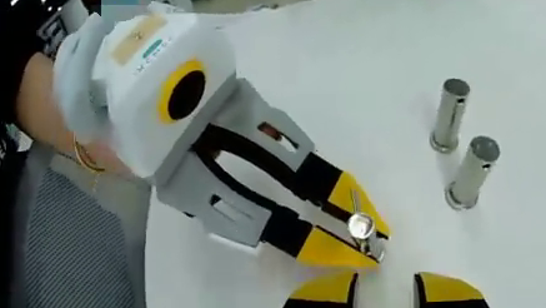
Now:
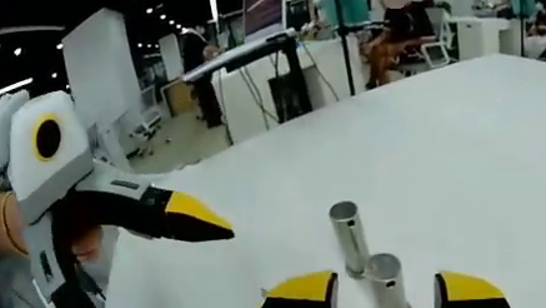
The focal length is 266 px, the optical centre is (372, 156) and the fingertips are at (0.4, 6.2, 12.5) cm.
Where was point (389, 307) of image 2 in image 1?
[467, 186]
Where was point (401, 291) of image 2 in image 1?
[484, 177]
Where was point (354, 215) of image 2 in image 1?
[465, 95]
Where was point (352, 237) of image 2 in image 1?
[454, 113]
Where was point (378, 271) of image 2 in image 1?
[479, 151]
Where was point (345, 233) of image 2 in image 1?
[448, 107]
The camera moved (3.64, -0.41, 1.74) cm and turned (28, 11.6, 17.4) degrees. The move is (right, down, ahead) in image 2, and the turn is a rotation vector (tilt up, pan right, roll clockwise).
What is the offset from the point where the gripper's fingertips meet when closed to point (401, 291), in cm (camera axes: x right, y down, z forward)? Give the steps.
Match in image 1: (484, 177)
Lens distortion: too large to triangulate
Estimated depth ≈ 13.2 cm
Right of the camera ≈ 1.6 cm
Down from the camera ≈ 7.4 cm
Offset = (right, down, depth) - fingertips = (1.6, 7.4, 13.2) - (0.4, 6.2, 12.5) = (1.2, 1.2, 0.7) cm
Between the fingers? maybe
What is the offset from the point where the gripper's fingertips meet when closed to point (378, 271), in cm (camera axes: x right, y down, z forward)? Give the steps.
Match in image 1: (479, 151)
Lens distortion: too large to triangulate
Estimated depth ≈ 12.3 cm
Right of the camera ≈ 0.3 cm
Down from the camera ≈ 5.7 cm
Offset = (right, down, depth) - fingertips = (0.3, 5.7, 12.3) - (0.4, 6.2, 12.5) = (-0.1, -0.5, -0.2) cm
Between the fingers? yes
